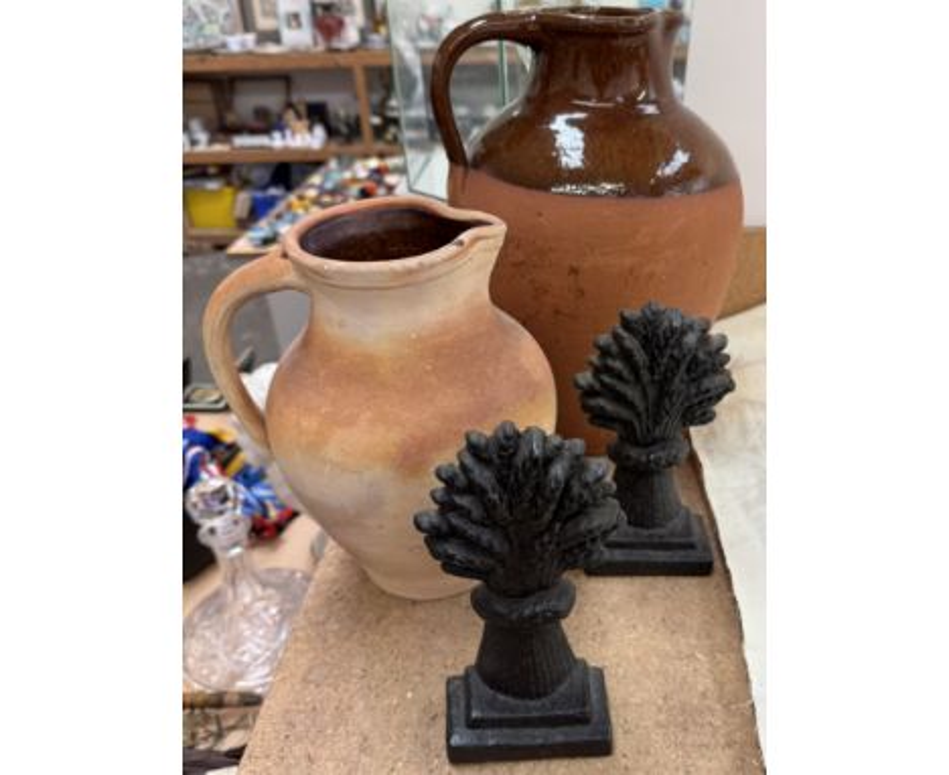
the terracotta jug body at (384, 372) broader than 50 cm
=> No.
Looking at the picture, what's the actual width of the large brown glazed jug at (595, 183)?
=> About 21.1 cm.
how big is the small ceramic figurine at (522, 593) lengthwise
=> About 20.1 cm.
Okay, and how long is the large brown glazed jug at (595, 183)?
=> About 33.2 cm.
